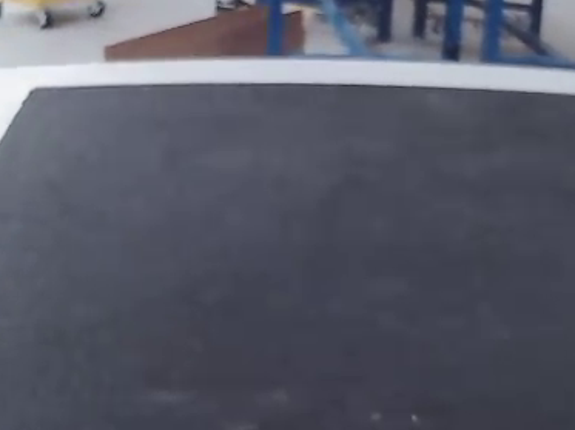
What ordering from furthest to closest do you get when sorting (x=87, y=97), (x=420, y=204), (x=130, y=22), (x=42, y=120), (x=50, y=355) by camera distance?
(x=130, y=22) > (x=87, y=97) > (x=42, y=120) > (x=420, y=204) > (x=50, y=355)

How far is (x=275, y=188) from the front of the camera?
0.691 m

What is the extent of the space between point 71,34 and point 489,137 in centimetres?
391.0

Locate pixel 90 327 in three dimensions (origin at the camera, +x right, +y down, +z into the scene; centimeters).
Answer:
(-11.8, 6.6, 49.5)

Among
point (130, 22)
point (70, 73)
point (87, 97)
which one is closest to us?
point (87, 97)

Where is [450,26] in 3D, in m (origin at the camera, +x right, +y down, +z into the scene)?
(0.628, -0.734, 3.175)

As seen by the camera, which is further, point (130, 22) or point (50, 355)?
point (130, 22)

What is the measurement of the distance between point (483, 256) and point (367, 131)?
0.844ft

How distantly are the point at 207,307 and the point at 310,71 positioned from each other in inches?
21.92

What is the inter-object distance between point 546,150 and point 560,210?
14.7cm

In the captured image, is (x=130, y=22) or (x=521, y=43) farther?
(x=130, y=22)

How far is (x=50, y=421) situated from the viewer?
0.410 metres

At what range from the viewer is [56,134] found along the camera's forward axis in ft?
2.609

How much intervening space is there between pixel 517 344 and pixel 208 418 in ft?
0.634

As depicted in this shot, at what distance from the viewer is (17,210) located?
2.106 ft

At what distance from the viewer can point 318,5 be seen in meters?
4.355

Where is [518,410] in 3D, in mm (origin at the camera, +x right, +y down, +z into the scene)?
(124, 104, 432)

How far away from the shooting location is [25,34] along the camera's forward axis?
14.467 ft

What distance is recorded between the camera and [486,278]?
1.855 feet

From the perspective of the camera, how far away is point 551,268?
1.907 feet

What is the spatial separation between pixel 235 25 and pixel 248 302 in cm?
264.8

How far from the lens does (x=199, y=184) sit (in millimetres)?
694

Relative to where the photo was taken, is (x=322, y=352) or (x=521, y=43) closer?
(x=322, y=352)
